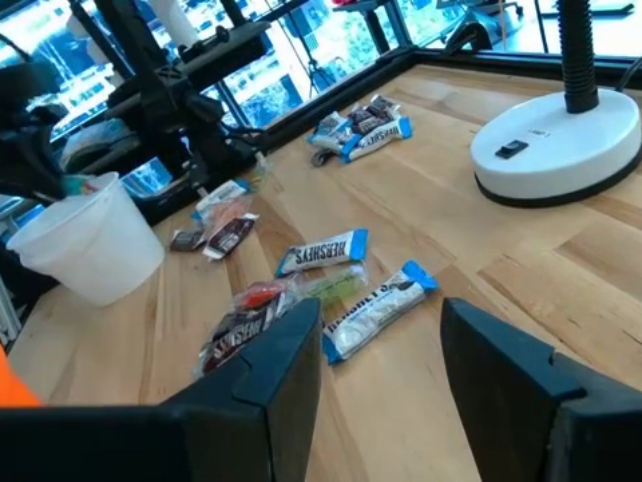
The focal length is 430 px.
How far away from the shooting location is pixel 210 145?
0.70 m

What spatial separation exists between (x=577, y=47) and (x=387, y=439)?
0.984 feet

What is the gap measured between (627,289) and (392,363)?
14.0 centimetres

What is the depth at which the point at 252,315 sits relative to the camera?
0.35 metres

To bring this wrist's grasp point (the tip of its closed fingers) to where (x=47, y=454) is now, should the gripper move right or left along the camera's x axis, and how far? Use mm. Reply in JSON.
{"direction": "left", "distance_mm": 39}

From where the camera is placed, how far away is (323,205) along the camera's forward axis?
485 mm

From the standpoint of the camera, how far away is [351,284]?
34.0 cm

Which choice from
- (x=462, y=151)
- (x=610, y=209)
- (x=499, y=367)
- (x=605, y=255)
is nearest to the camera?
(x=499, y=367)

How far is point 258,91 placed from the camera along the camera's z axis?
3.46 m

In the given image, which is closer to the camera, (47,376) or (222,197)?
(47,376)

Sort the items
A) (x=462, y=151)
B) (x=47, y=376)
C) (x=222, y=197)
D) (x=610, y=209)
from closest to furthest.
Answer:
(x=610, y=209) → (x=462, y=151) → (x=47, y=376) → (x=222, y=197)

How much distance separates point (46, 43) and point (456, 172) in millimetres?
3799

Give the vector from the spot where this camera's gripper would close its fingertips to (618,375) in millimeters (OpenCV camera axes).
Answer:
(126, 46, 90)

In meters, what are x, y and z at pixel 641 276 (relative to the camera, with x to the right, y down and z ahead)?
(0.180, 0.020, 0.231)

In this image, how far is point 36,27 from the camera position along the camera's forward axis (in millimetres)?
3175

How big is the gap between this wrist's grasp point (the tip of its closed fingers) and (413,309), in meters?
0.20

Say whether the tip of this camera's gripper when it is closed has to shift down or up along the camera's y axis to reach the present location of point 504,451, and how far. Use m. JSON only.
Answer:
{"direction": "down", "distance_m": 0.017}

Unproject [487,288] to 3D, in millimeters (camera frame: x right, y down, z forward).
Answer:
(110, 31, 280)

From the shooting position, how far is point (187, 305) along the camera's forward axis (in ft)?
1.49

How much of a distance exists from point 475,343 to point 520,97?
46.4 cm

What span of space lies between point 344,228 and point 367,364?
17.5 cm

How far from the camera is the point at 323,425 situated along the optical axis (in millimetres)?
258

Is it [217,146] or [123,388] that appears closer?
[123,388]

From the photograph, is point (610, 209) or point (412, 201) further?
point (412, 201)

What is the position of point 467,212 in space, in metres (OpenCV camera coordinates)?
(0.122, -0.024, 0.352)

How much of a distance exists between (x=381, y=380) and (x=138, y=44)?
0.57 meters

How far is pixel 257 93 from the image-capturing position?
3.46 m
